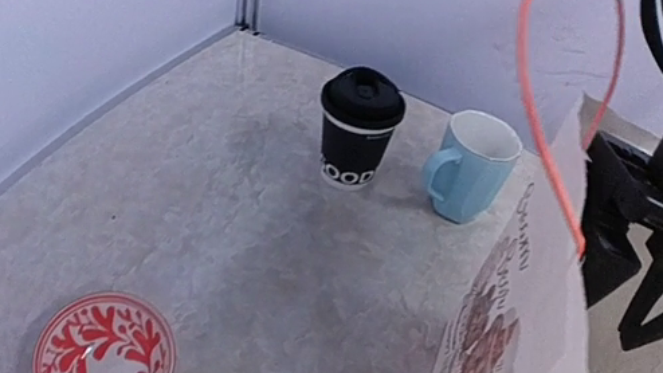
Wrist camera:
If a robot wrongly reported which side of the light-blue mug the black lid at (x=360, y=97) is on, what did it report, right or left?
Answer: right
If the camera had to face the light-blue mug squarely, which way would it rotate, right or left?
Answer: right
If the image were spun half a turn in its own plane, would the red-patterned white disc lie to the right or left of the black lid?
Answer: right
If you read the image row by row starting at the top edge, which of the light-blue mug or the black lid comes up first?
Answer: the black lid
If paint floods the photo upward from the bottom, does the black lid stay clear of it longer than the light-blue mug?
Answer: yes
